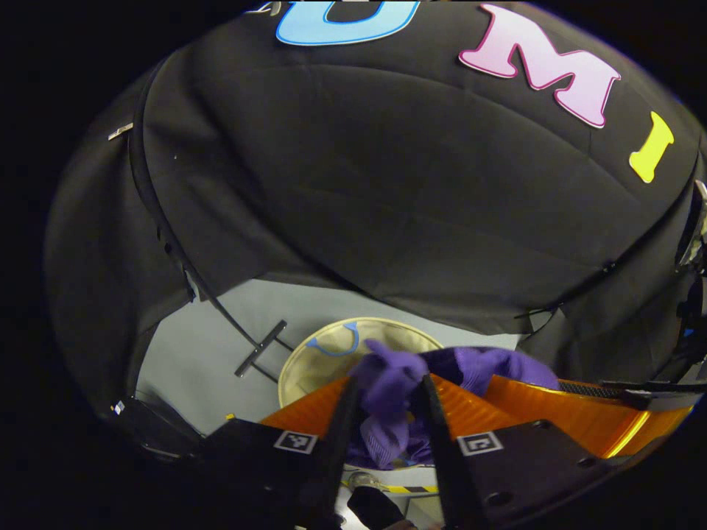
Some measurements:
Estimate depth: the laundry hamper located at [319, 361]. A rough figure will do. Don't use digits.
forty-seven centimetres
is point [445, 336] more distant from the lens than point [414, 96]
yes
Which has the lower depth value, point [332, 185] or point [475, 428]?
point [475, 428]
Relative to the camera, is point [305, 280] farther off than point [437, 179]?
yes
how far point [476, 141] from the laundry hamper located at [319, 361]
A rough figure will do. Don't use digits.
sixty centimetres
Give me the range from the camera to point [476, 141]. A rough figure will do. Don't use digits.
thirty-four centimetres
